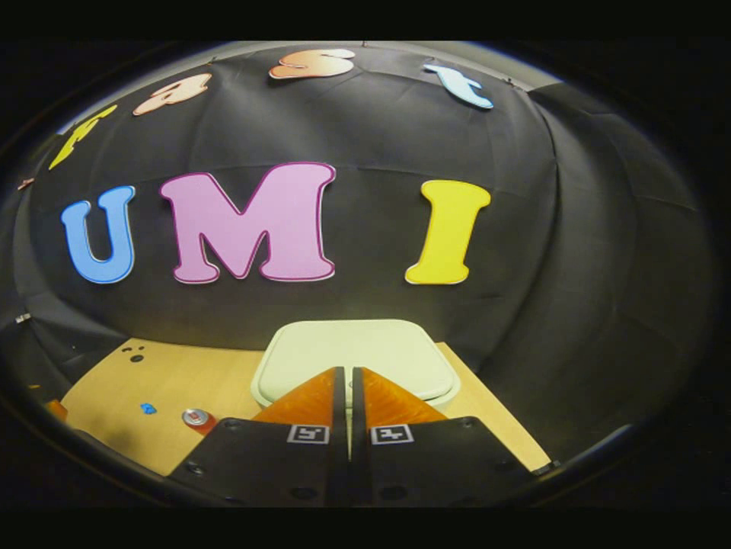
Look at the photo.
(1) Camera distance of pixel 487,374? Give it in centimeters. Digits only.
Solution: 79.6
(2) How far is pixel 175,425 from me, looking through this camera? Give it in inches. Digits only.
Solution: 13.1
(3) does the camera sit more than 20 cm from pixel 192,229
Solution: Yep
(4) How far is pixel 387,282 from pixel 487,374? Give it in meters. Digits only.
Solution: 0.667
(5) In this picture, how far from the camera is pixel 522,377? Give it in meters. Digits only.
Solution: 0.644
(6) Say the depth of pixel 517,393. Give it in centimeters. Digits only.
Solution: 64.6
